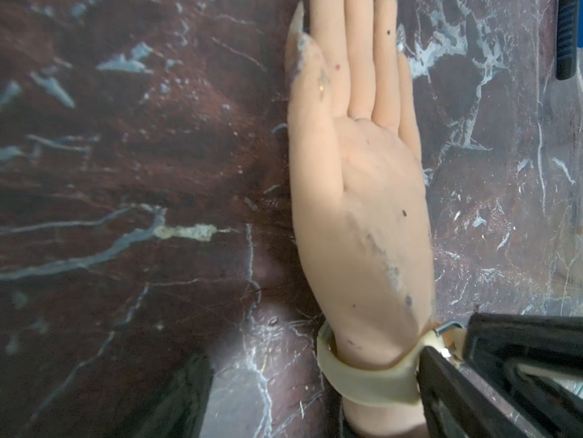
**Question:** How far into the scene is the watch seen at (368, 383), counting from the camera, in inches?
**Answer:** 3.7 in

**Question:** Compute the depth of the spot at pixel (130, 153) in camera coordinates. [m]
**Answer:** 0.087 m

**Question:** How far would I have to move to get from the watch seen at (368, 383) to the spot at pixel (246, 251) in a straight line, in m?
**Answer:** 0.070 m

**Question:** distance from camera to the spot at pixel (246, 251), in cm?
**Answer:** 10.7 cm

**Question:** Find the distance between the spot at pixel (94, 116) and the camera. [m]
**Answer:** 0.082 m

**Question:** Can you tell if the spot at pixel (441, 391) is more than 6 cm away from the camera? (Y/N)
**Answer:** Y

